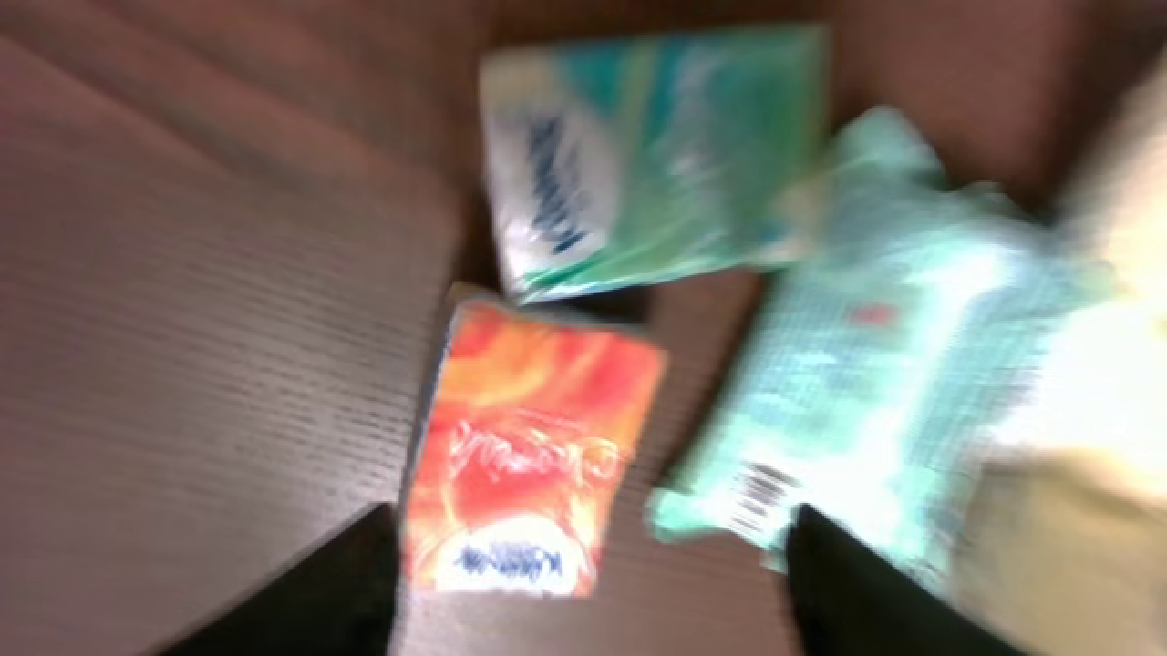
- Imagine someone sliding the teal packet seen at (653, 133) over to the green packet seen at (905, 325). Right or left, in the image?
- Right
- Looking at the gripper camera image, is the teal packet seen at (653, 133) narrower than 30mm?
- No
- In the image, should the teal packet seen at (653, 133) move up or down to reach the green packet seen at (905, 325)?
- Down
